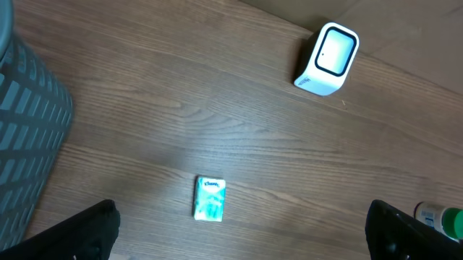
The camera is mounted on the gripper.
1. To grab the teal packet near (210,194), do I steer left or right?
left
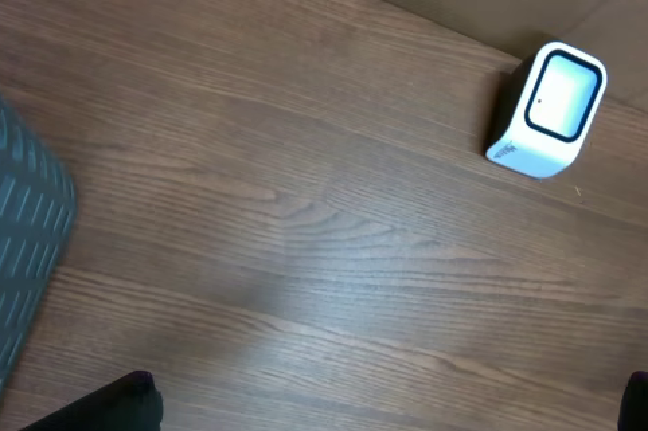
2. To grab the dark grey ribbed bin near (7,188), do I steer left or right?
left
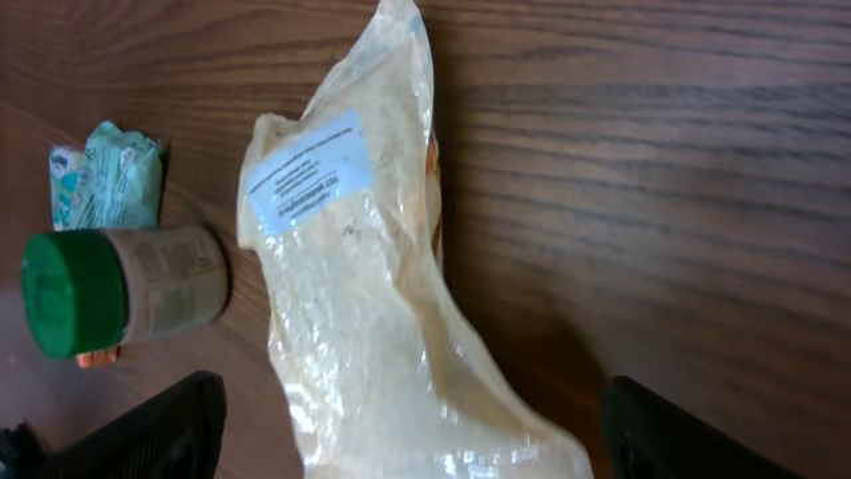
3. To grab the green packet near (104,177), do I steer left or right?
left
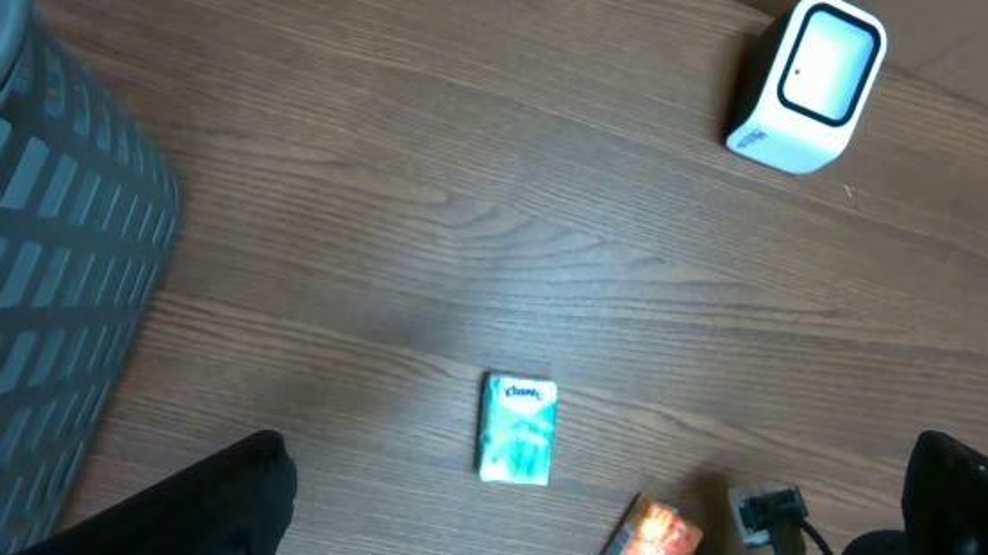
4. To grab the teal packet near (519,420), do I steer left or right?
left
